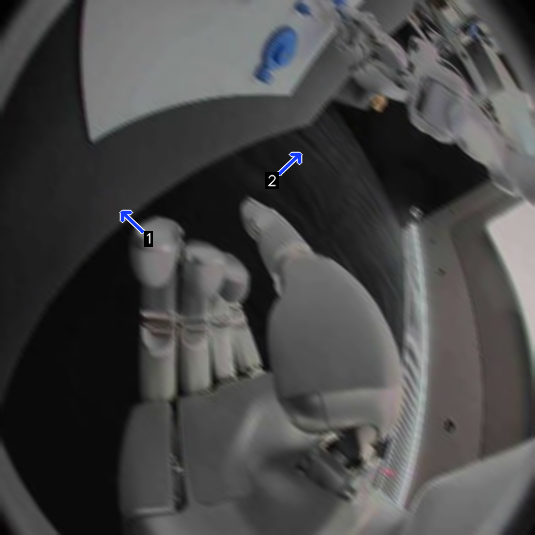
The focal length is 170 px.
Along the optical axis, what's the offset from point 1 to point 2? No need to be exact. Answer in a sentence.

The extra depth of point 2 over point 1 is 1.0 meters.

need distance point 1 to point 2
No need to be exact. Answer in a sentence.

The distance separating point 1 and point 2 is roughly 1.3 meters.

